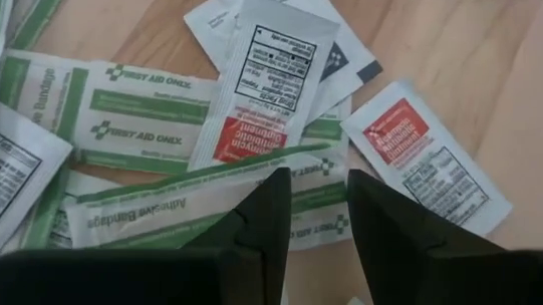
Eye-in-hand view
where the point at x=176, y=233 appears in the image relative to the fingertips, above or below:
below
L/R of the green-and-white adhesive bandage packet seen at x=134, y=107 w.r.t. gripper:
left
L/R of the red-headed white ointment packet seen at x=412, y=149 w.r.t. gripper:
right
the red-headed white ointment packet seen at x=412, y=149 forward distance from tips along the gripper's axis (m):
0.011
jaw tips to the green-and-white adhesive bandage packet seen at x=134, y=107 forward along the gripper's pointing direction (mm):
9
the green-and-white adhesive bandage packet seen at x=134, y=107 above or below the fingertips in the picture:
above
